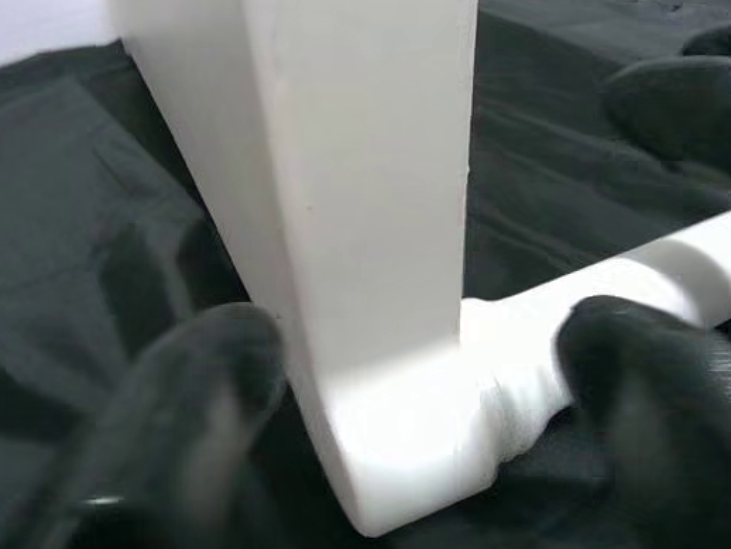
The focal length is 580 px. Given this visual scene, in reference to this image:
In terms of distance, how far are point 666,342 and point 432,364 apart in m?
0.058

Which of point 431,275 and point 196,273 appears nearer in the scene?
point 431,275

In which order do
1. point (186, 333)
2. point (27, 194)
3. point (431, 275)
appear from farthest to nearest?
point (27, 194)
point (431, 275)
point (186, 333)

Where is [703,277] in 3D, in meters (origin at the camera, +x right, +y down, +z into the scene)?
(0.102, 0.001, 0.171)

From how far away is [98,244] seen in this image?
10.37 inches

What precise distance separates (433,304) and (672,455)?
58mm

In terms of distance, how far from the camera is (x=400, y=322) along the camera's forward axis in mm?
118

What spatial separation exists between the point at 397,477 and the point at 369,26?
9.5 cm

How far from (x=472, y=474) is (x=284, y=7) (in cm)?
10.8

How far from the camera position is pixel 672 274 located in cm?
16.9

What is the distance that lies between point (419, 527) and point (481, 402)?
0.039 m

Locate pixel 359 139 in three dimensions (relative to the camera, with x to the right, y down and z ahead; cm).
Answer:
(-0.1, -2.1, 9.0)

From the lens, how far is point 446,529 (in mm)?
143

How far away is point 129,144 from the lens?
342mm

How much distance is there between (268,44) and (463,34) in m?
0.030

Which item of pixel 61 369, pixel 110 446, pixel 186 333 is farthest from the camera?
pixel 61 369

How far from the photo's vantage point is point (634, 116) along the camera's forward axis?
5.63 inches

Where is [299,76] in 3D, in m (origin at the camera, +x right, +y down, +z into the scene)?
(-0.009, -0.028, 0.081)

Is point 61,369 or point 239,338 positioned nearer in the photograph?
point 239,338

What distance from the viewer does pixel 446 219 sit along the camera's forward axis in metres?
0.106

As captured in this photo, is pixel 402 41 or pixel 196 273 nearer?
pixel 402 41

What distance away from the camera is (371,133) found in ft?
0.294

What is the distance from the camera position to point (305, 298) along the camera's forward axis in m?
0.105
